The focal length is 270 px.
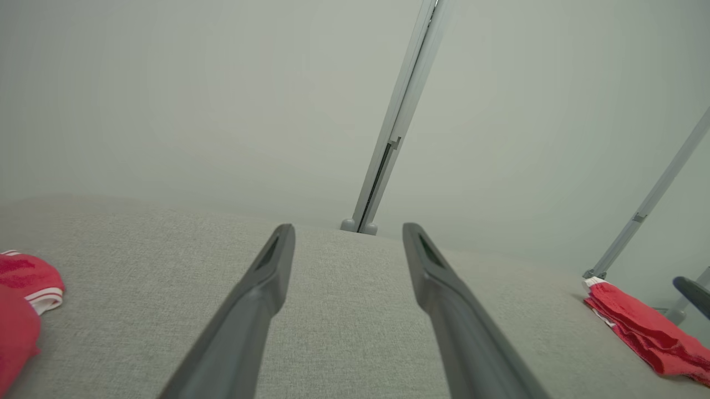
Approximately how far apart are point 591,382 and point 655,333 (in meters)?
0.176

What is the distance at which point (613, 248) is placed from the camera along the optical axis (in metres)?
1.058

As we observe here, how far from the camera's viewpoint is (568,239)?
0.999 metres

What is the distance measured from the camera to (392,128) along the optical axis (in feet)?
2.313

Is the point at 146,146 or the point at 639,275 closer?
the point at 146,146

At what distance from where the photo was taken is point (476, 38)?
25.19 inches

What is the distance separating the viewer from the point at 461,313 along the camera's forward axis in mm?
67

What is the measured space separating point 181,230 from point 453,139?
0.671 m

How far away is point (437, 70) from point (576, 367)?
636 mm

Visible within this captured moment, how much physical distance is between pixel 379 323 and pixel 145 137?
0.657 metres

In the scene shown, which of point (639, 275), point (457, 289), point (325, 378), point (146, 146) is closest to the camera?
point (457, 289)

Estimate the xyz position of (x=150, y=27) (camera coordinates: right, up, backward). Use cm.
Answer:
(-40.7, 36.3, -50.9)

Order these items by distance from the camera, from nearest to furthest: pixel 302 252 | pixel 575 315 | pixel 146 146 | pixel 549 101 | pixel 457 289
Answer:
1. pixel 457 289
2. pixel 302 252
3. pixel 575 315
4. pixel 146 146
5. pixel 549 101

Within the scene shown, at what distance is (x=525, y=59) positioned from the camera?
682mm

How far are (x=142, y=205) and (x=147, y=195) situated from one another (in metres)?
0.367

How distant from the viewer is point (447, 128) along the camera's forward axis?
729 millimetres

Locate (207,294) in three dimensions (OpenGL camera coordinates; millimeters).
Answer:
(-138, -76, -248)

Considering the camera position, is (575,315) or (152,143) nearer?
(575,315)

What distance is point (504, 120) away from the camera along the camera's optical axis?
746mm

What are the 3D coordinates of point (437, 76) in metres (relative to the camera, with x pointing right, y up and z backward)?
(0.197, 0.332, -0.664)

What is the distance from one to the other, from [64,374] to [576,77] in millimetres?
1083

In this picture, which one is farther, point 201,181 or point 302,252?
point 201,181

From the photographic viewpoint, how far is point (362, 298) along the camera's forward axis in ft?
0.994
